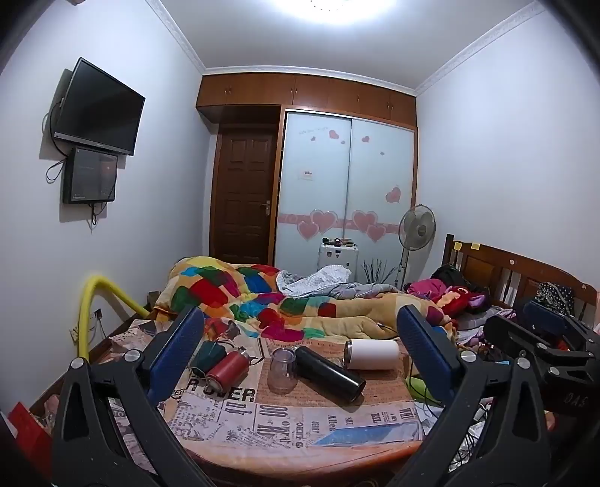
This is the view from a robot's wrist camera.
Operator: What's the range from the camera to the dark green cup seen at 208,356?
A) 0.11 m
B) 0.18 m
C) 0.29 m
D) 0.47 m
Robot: D) 0.47 m
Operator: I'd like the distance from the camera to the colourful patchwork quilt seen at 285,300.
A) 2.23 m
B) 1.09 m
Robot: B) 1.09 m
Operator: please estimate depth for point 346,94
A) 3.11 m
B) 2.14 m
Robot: B) 2.14 m
